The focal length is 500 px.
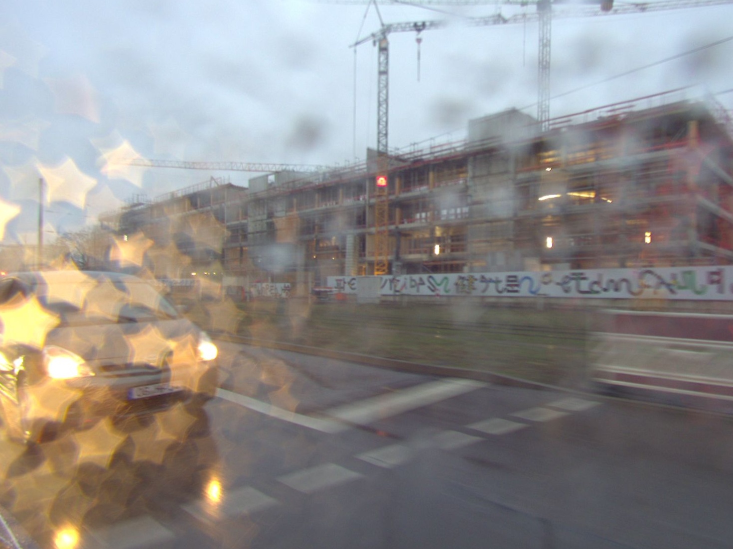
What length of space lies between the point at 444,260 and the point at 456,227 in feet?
12.6

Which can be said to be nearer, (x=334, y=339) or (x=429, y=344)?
(x=429, y=344)

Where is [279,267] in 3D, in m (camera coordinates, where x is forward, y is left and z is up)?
(80.18, 13.67, 1.06)

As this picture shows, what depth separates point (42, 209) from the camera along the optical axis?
137 ft

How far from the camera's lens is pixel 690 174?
125 ft

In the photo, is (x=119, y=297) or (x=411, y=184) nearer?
(x=119, y=297)

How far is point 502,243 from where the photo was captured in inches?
1995

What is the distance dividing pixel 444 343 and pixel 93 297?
7144 millimetres

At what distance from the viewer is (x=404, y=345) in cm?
1060

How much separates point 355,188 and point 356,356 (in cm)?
6265

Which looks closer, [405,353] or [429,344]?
[405,353]

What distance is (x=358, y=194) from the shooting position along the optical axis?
7443cm

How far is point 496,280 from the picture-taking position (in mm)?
42589

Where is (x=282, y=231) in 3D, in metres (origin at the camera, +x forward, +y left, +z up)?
(76.62, 12.64, 6.41)

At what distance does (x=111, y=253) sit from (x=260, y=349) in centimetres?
2351

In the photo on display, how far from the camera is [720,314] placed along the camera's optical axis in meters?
5.32

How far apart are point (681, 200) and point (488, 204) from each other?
18.3 meters

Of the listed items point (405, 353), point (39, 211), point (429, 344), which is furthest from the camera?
point (39, 211)

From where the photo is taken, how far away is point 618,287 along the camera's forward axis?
110 ft

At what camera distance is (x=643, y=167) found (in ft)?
139

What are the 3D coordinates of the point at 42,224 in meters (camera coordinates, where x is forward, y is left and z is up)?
(41.63, 25.80, 3.86)

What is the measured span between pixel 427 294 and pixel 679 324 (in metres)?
43.2

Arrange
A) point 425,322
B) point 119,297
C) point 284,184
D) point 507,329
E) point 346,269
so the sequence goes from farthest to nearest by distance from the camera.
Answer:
point 284,184 → point 346,269 → point 425,322 → point 507,329 → point 119,297
